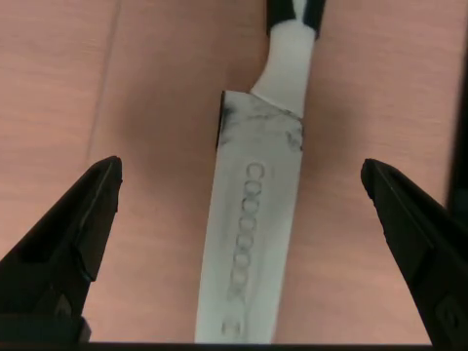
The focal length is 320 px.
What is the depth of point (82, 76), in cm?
18.5
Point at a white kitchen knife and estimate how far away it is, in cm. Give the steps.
Position in the image: (259, 136)
Edge pixels: (216, 164), (298, 176)
Apparent size = sqrt((298 - 216)**2 + (176 - 164)**2) = 83 px
Actual size ~ 4.4 cm
Distance from the camera = focal length * actual size / apparent size = 320 * 4.4 / 83 = 17.0 cm
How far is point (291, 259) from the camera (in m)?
0.178
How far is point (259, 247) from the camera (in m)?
0.165
